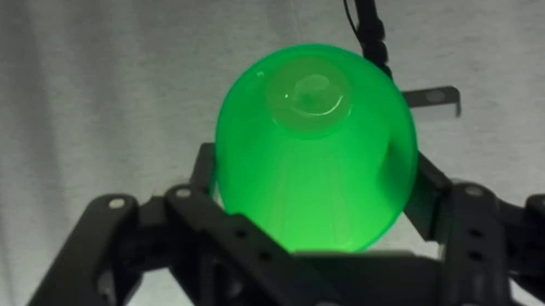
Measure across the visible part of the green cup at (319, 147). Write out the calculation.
Actual span ≈ 7.2 cm
Edge pixels: (215, 147), (417, 147)
Apparent span = 417 − 215 = 202 px
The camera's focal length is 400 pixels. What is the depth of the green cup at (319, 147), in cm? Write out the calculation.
Depth = focal length × actual span / apparent span = 400 × 7.2 / 202 = 14.3 cm
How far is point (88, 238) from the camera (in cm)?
9.9
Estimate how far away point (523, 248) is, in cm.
11.2
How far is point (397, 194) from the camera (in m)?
0.143
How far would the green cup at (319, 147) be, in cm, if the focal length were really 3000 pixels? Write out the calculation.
Depth = focal length × actual span / apparent span = 3000 × 7.2 / 202 = 106.9 cm
